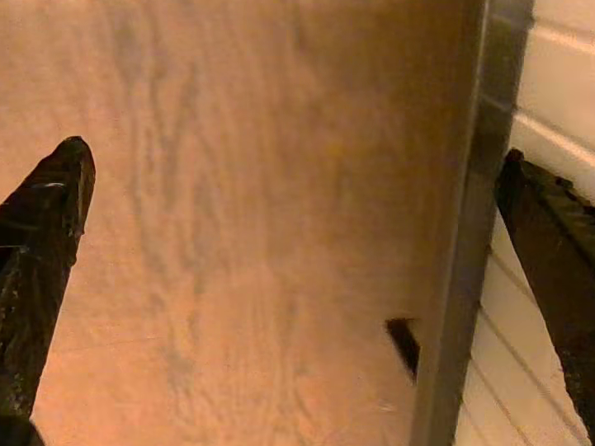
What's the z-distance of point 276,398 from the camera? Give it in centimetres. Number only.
56.8
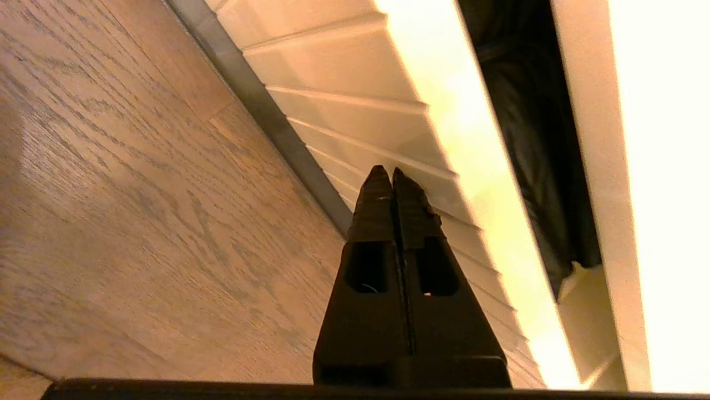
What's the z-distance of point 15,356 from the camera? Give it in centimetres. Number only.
40.9
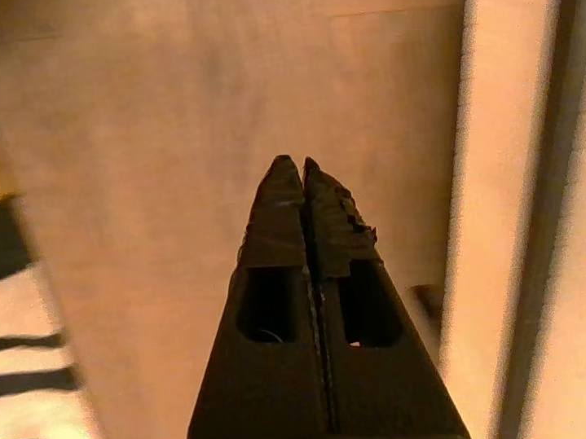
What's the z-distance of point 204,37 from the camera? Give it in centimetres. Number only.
49.2
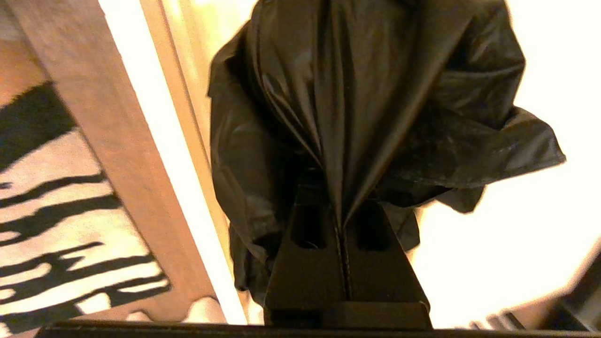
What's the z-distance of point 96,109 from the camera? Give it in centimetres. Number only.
53.9
